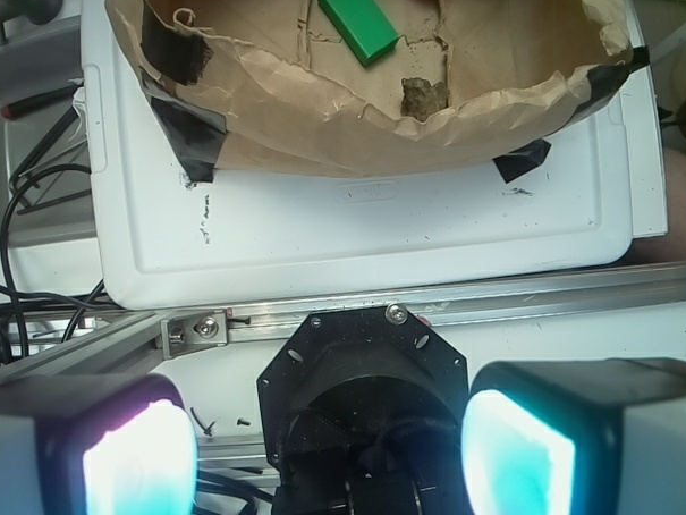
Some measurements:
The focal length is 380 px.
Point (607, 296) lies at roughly 28.5 cm from the camera.
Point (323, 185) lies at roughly 27.4 cm from the camera.
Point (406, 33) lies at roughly 25.6 cm from the camera.
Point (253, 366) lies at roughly 29.1 cm from the camera.
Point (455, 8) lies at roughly 24.9 cm from the camera.
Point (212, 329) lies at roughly 27.1 cm from the camera.
